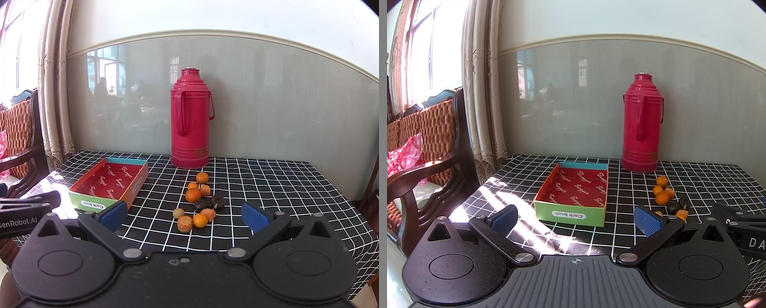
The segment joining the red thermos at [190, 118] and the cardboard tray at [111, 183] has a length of 14 in.
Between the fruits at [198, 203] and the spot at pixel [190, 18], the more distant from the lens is the spot at pixel [190, 18].
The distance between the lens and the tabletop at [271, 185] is 21 in.
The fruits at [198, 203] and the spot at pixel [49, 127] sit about 31 in from each other.
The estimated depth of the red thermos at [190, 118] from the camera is 23 in.
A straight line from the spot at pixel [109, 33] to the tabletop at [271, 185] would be 38 in long.
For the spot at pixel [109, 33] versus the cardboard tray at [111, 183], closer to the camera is the cardboard tray at [111, 183].
